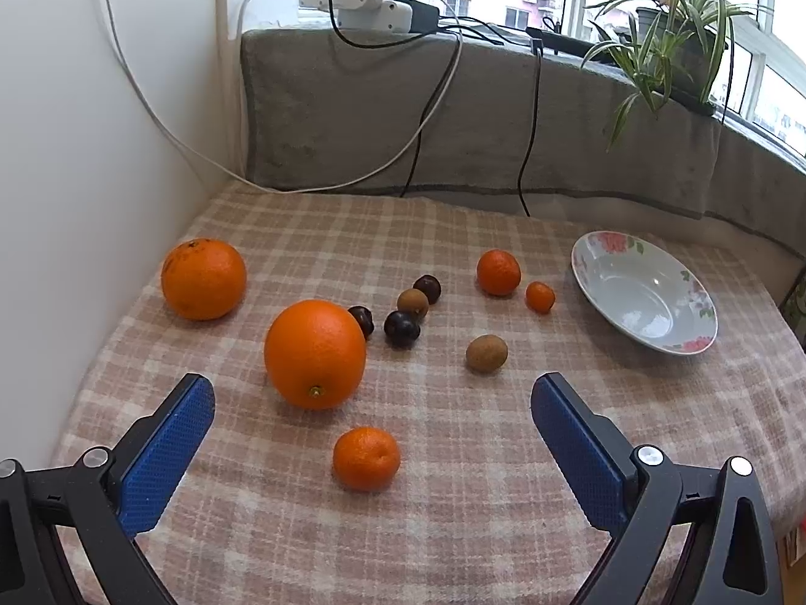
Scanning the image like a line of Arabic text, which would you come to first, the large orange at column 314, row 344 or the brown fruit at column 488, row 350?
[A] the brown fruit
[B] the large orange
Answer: [A] the brown fruit
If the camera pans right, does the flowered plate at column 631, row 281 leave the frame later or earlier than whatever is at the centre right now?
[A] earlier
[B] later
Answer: [B] later
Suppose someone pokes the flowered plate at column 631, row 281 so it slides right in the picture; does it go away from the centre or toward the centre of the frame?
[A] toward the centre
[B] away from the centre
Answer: [B] away from the centre
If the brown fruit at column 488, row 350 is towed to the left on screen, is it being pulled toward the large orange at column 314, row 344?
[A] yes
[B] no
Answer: [A] yes
